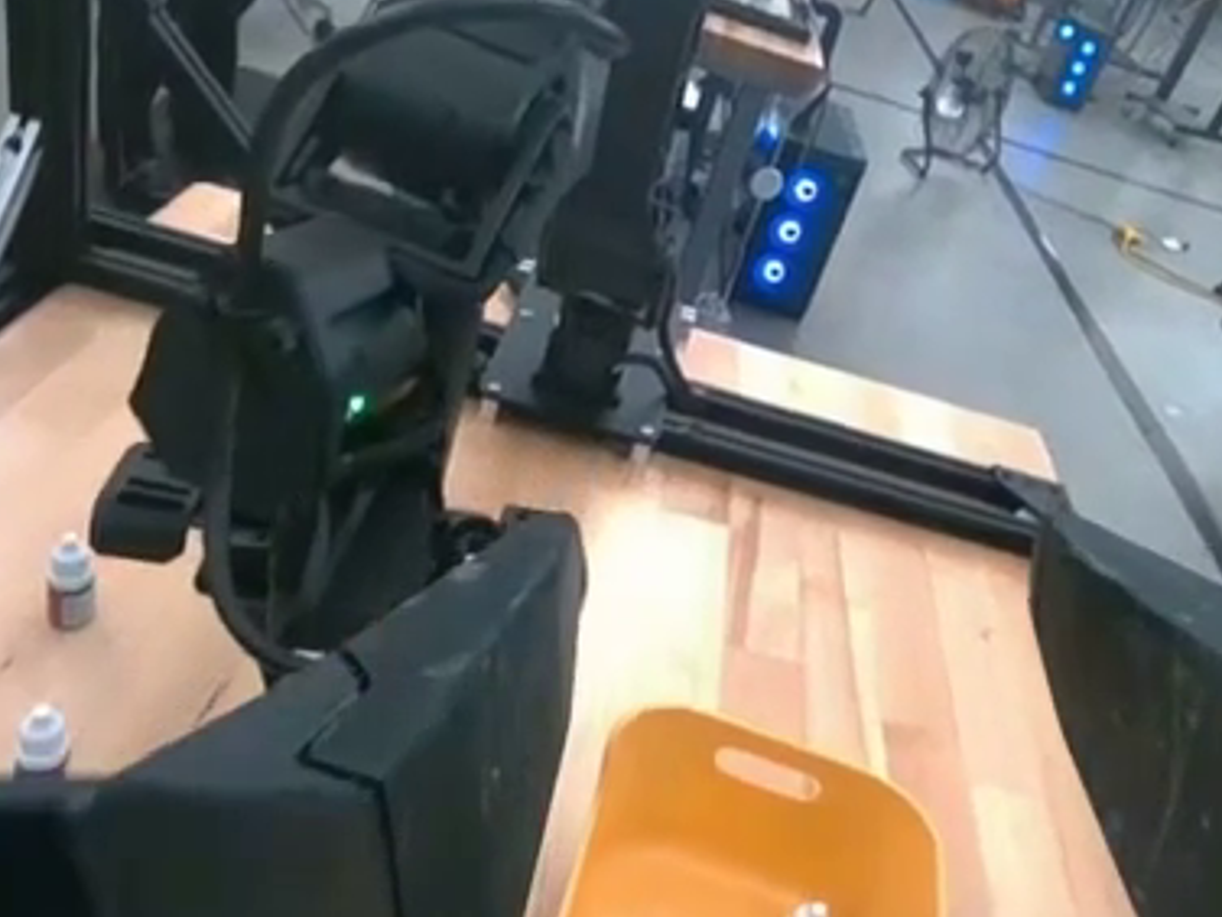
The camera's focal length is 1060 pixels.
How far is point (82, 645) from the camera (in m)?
0.481
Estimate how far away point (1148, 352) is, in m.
3.603
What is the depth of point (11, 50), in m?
0.625
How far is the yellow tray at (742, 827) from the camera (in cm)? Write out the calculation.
True size: about 15.2 cm
Edges: (583, 848), (937, 848)
Apparent size = 937 - 583 = 354 px
Distance = focal length * true size / apparent size = 1060 * 15.2 / 354 = 45.5 cm
